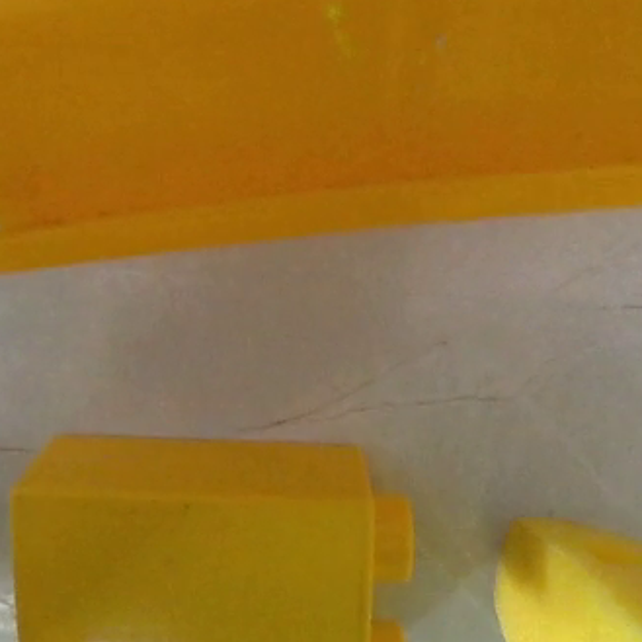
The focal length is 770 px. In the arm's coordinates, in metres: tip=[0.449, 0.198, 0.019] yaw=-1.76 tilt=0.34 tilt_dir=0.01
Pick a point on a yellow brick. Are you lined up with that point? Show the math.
Yellow brick: at (190, 580)
Going straight down, the gripper lands at: (231, 559)
Offset right in the image ~ -0.004 m
Offset up in the image ~ 0.004 m
Image right, in the arm's axes = (cos(yaw), sin(yaw)) = (cos(-1.76), sin(-1.76)) = (-0.188, -0.982)
Image up, in the arm's axes = (-sin(yaw), cos(yaw)) = (0.982, -0.188)
Move = offset right * image right + offset up * image up = -0.004 * (-0.188, -0.982) + 0.004 * (0.982, -0.188) = (0.005, 0.003) m
New position = tip + move = (0.449, 0.198) + (0.005, 0.003) = (0.454, 0.201) m
Distance to move = sqrt(0.005**2 + 0.003**2) = 0.006 m
Lined up (within 0.02 m)? 0.006 < 0.02, so yes
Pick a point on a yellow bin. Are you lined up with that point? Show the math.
Yellow bin: at (287, 53)
Going straight down, the gripper lands at: (231, 559)
Offset right in the image ~ 0.006 m
Offset up in the image ~ 0.053 m
Image right, in the arm's axes = (cos(yaw), sin(yaw)) = (cos(-1.76), sin(-1.76)) = (-0.188, -0.982)
Image up, in the arm's axes = (-sin(yaw), cos(yaw)) = (0.982, -0.188)
Move = offset right * image right + offset up * image up = 0.006 * (-0.188, -0.982) + 0.053 * (0.982, -0.188) = (0.051, -0.016) m
New position = tip + move = (0.449, 0.198) + (0.051, -0.016) = (0.500, 0.182) m
Distance to move = sqrt(0.051**2 + (-0.016)**2) = 0.053 m
Lined up (within 0.02 m)? 0.053 >= 0.02, so no
